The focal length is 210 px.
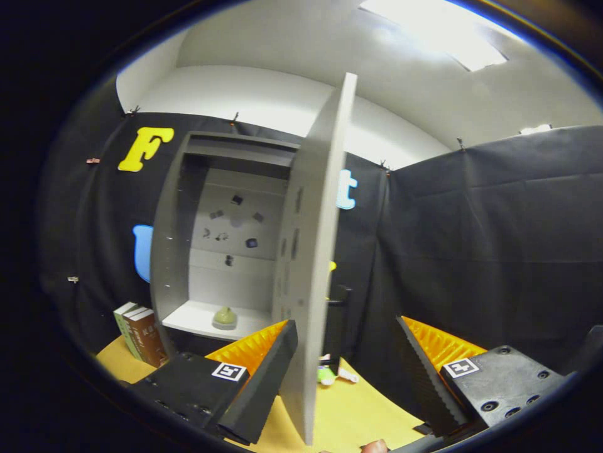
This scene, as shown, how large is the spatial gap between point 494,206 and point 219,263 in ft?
3.65

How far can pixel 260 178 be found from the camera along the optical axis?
0.82m

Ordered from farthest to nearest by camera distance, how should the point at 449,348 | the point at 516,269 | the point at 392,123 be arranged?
the point at 392,123 → the point at 516,269 → the point at 449,348

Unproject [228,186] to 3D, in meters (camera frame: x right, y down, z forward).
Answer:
(-0.304, -0.184, 0.794)

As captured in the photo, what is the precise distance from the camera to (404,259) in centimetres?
98.7

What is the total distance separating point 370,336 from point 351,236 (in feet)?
2.42

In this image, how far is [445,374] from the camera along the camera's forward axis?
49 millimetres

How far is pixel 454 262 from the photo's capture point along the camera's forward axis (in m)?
0.68

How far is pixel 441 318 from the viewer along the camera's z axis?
66.2cm

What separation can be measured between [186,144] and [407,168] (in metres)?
1.21

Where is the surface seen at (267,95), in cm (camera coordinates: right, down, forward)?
(-31.2, -107.0, 119.0)

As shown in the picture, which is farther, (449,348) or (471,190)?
(471,190)

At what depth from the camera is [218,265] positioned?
2.473 feet

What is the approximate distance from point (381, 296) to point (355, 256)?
1.060 feet

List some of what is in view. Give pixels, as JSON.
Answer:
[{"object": "cabinet door", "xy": [316, 251]}, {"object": "books", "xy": [141, 333]}, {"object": "bench", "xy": [347, 409]}, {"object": "dark handle", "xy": [340, 314]}]

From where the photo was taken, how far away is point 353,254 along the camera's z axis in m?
1.19

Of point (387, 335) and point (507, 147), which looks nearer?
point (507, 147)

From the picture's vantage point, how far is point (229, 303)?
74.1 centimetres
